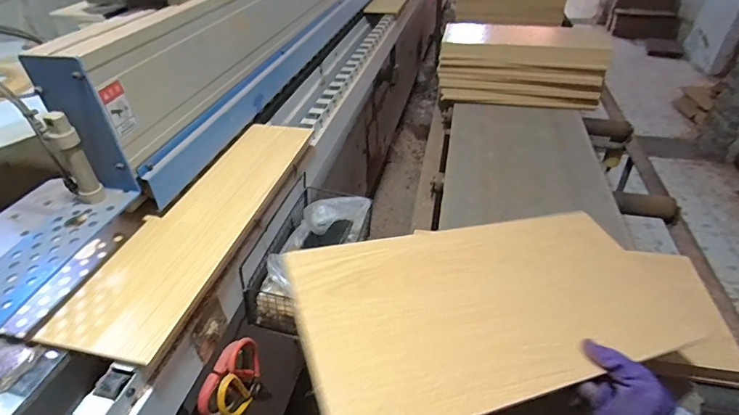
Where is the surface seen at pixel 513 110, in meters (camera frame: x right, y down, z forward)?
(0.493, -0.332, 1.444)

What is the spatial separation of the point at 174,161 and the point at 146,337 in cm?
26.4

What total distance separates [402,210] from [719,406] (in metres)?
1.529

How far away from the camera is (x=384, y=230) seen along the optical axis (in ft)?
6.681

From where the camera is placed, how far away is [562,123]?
1428mm

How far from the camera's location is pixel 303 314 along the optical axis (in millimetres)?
442

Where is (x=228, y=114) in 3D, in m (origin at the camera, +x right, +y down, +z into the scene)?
(-0.241, -0.159, 0.721)

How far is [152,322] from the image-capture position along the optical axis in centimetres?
46.1

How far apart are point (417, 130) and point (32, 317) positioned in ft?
8.220

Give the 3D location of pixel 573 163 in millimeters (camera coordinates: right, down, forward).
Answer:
(533, -115, 1100)

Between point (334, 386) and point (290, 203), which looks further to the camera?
point (290, 203)

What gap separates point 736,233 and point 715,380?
2043 millimetres

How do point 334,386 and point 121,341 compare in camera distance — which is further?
point 121,341

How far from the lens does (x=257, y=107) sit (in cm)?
82.3

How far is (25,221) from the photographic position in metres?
0.582

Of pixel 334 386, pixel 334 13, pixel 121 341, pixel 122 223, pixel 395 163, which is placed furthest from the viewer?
pixel 395 163

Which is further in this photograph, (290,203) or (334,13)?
(334,13)

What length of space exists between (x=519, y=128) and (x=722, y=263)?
1.378m

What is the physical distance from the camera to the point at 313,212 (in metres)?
0.731

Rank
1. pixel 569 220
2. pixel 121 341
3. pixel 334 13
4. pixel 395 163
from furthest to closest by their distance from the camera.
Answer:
pixel 395 163 → pixel 334 13 → pixel 569 220 → pixel 121 341

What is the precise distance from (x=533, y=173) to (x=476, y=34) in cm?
75.1

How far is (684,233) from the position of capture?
1.011 m

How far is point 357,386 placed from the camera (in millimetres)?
396
